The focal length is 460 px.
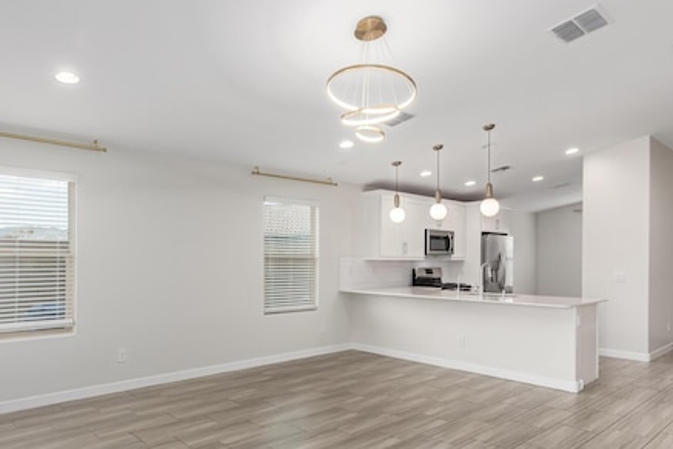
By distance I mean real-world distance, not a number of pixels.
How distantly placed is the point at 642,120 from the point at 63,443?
21.7 feet

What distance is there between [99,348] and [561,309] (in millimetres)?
4730

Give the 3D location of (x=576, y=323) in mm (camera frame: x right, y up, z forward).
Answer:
(2430, -1016, 4641)

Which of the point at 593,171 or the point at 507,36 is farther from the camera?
the point at 593,171

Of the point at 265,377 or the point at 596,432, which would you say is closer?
the point at 596,432

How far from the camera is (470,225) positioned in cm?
841

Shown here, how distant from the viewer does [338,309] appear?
6.84 meters

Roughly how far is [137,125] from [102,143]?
0.66 m

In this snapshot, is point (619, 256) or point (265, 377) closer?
point (265, 377)

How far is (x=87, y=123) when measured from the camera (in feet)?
13.6

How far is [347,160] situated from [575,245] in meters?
7.05

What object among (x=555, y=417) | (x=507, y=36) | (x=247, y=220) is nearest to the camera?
(x=507, y=36)

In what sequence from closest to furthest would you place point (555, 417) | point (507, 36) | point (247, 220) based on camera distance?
point (507, 36) < point (555, 417) < point (247, 220)

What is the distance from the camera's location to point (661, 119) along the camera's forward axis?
18.0 ft

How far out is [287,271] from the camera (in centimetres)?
632

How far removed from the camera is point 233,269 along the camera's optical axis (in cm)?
563

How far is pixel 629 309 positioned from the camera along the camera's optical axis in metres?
6.15

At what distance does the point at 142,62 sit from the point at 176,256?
2467 millimetres

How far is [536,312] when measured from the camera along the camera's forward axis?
4.97 metres

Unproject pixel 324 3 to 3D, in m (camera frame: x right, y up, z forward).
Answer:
(-0.07, 1.23, 2.71)

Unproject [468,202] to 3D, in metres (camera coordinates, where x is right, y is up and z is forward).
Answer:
(2.54, 0.40, 9.01)

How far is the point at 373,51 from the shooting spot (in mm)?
3283

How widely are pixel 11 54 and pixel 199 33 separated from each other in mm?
1192
